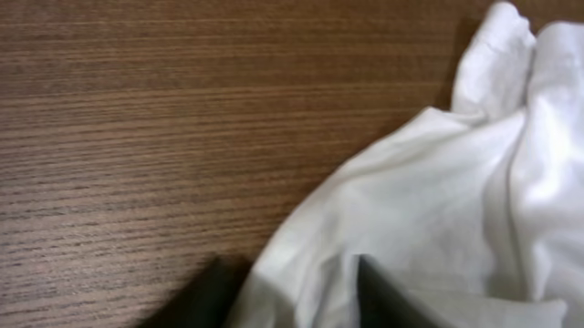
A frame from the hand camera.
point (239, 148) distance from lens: 11.7 centimetres
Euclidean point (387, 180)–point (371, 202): 1.0 centimetres
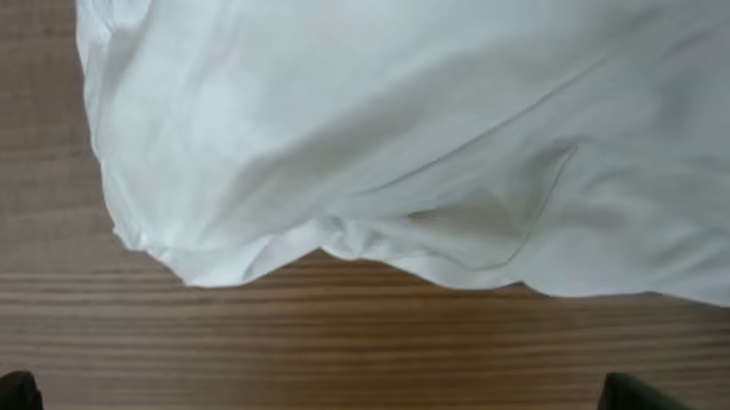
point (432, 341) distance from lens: 27.7 centimetres
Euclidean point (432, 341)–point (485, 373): 3.7 centimetres
